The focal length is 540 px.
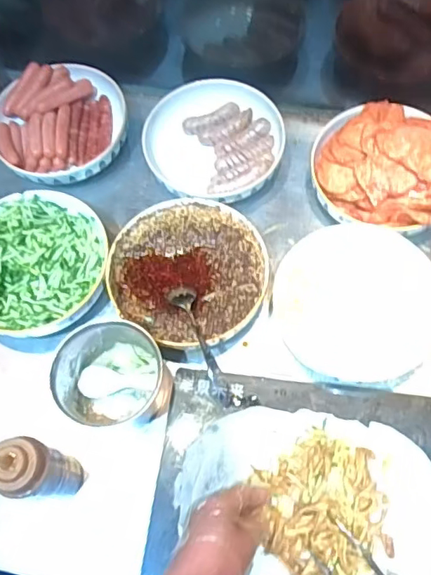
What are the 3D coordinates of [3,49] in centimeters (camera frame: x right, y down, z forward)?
(-40.2, -45.1, 104.1)

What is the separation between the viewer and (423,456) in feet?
2.210

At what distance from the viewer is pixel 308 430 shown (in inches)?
27.18

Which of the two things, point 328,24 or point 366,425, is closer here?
point 366,425

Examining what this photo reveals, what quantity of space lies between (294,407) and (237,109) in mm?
500

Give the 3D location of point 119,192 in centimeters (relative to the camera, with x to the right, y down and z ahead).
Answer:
(-15.9, -15.8, 89.9)

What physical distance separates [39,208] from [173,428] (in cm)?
39.2

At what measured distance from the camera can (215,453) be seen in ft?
2.282

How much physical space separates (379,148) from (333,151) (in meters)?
0.070

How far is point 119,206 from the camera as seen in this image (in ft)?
2.917

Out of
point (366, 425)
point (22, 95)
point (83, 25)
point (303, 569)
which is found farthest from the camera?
point (83, 25)

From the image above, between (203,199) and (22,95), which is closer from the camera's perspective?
(203,199)

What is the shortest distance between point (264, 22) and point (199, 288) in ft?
1.793

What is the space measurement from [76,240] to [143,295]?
0.146 metres

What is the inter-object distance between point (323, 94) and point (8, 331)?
653mm

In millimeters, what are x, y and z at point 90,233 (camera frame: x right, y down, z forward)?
(-191, -83, 829)

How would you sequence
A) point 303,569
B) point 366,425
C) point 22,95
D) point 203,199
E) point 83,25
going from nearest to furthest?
point 303,569 < point 366,425 < point 203,199 < point 22,95 < point 83,25

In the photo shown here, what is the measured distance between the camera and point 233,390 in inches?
28.77

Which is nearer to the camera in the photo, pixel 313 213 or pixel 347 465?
pixel 347 465

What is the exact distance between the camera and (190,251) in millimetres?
808

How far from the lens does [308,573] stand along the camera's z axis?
61.0 cm

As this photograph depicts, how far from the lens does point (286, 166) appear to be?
90.6 centimetres

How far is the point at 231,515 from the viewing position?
53.0 centimetres
